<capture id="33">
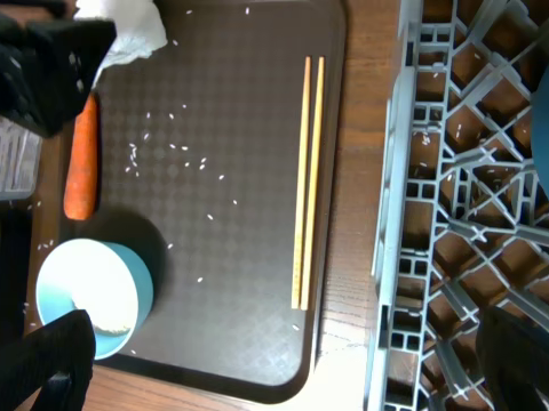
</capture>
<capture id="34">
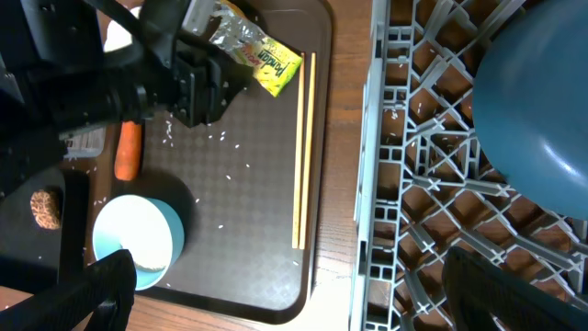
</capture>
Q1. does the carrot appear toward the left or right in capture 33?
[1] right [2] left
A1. [2] left

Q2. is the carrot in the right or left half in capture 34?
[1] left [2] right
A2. [1] left

